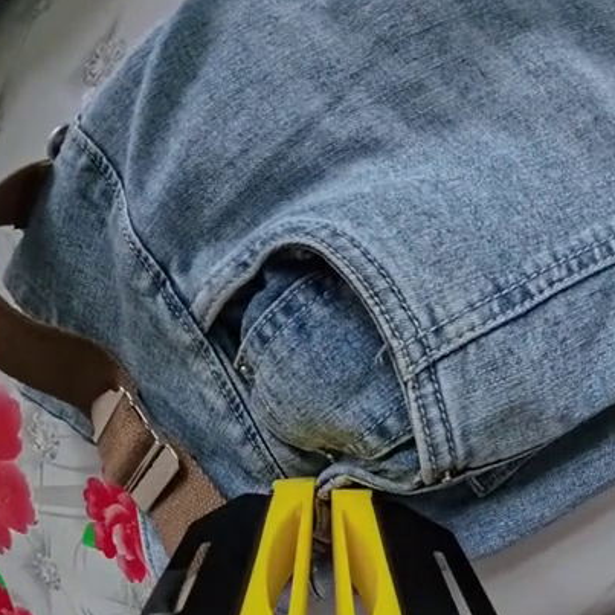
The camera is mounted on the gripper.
point <64, 583> z-depth (cm):
26.2
point <61, 577> → point <64, 583> length (cm):
0.6
point <562, 531> depth (cm):
15.0
distance between point <562, 531> and point <52, 434> (cm):
31.8
estimated depth of point <2, 556> (cm):
29.4
range to point <8, 614> (cm):
29.8
3D dist point <8, 614> to point <2, 556> (cm):
8.3
